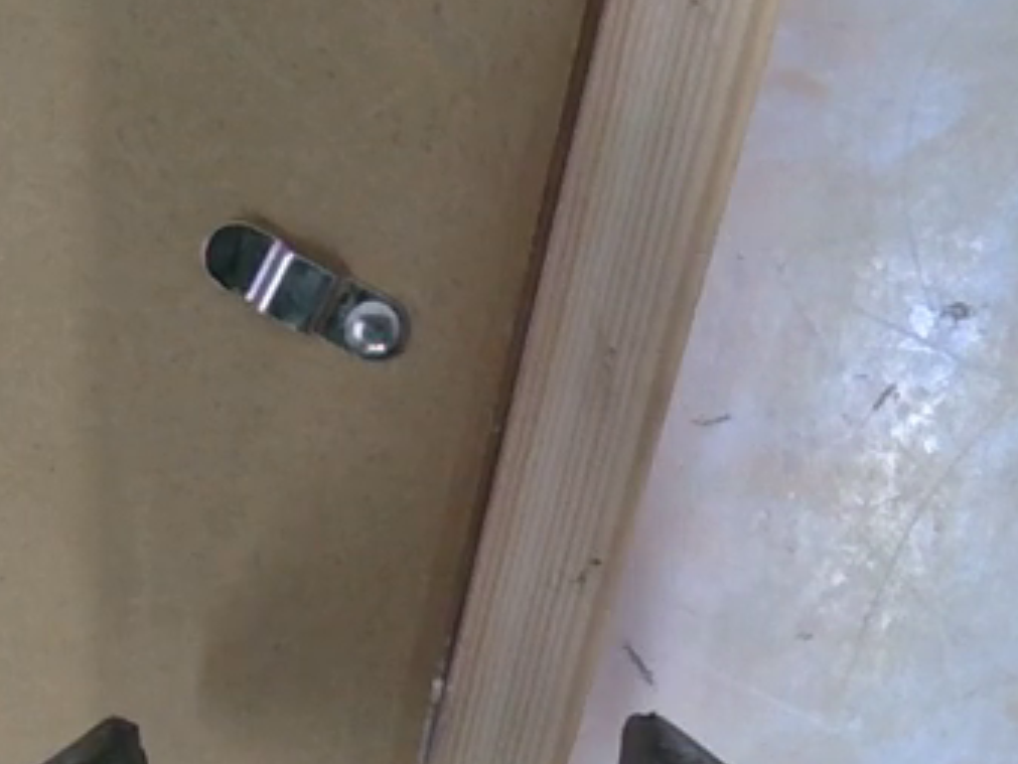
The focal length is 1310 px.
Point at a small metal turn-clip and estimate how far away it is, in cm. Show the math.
Pixel: (297, 291)
Opposite edges: (210, 242), (399, 348)
Size in the image = √((399 - 210)² + (348 - 242)²) = 217 px
Actual size ≈ 2.4 cm
Depth = focal length × actual size / size in the image = 1310 × 2.4 / 217 = 14.5 cm
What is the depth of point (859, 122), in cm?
13.9
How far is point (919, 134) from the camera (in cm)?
13.9
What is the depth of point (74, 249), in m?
0.149
